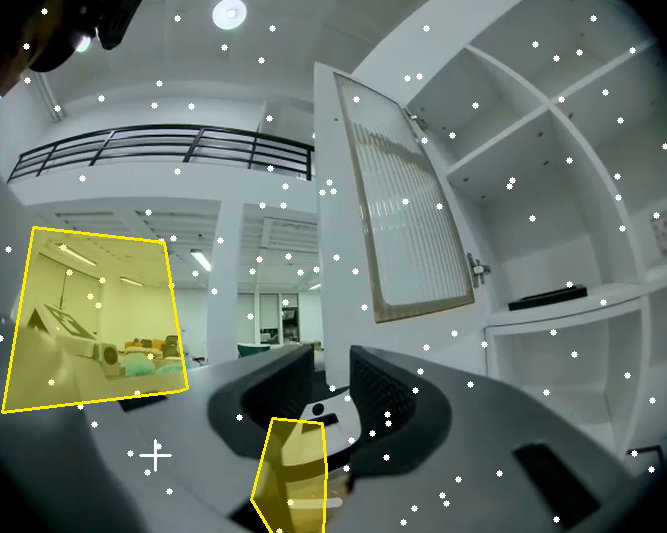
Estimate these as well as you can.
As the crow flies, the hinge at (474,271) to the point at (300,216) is 1.778 m.
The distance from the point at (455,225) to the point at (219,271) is 1.554 m.
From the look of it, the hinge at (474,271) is 0.256 m from the camera.
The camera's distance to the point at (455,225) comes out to 0.269 m.
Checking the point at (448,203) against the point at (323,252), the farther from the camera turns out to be the point at (448,203).
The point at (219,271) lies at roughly 1.291 m from the camera.
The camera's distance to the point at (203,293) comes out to 4.041 m.
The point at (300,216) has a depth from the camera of 1.831 m.
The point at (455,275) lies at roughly 0.225 m from the camera.
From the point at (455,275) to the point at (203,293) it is 5.372 m.
